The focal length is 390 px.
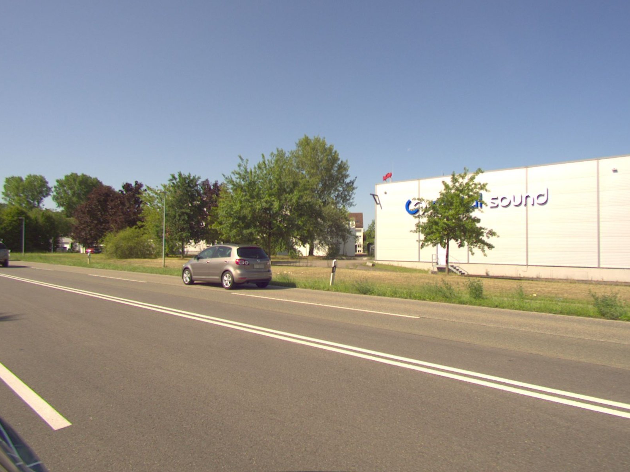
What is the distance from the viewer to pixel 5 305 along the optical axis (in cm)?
963

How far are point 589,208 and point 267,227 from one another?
1002 inches

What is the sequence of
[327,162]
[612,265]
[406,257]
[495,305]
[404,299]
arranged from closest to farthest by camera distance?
1. [495,305]
2. [404,299]
3. [612,265]
4. [406,257]
5. [327,162]

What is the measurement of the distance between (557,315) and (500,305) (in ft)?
4.36

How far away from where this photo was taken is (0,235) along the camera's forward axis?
79319mm

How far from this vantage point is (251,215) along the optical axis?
85.6 feet

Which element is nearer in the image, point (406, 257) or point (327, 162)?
point (406, 257)

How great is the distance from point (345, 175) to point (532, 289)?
47361 millimetres

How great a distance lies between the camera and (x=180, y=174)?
38.9m

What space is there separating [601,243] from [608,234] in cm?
82

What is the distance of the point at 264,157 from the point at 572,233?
83.0 feet

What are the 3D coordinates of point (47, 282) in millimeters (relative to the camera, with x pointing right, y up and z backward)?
(-10353, -1757, -15145)

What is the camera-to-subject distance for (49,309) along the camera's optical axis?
879 cm

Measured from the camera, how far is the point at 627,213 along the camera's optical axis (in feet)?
96.2

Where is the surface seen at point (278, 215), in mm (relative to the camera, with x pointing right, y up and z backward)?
(-2607, 1436, -28337)

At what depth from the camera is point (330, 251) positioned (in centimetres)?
5565

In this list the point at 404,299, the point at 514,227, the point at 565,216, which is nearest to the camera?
the point at 404,299

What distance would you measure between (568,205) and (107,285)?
33272 millimetres

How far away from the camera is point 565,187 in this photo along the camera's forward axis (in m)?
32.0

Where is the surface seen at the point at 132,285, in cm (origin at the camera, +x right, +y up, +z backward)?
(-689, -183, -1476)

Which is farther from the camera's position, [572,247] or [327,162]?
[327,162]

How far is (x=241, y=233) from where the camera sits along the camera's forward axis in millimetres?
27745

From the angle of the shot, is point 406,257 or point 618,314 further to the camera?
point 406,257
